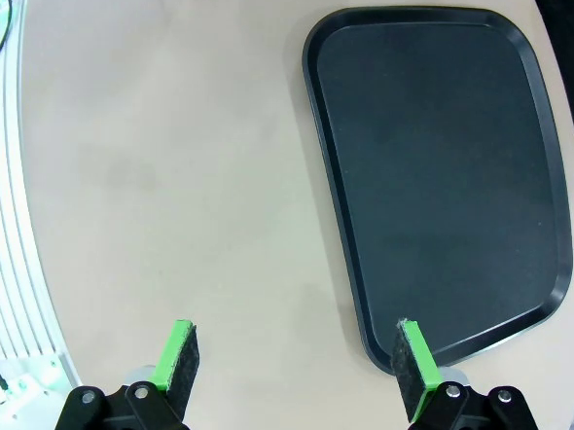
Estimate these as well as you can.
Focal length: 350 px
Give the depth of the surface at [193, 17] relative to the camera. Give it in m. 0.280
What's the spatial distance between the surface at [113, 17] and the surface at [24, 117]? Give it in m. 0.130
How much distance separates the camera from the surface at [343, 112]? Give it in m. 0.290
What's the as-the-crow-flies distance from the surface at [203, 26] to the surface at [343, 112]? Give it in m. 0.149
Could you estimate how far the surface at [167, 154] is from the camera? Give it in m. 0.284
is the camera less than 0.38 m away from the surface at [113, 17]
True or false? true
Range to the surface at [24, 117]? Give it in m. 0.270
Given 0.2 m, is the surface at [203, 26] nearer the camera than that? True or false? false
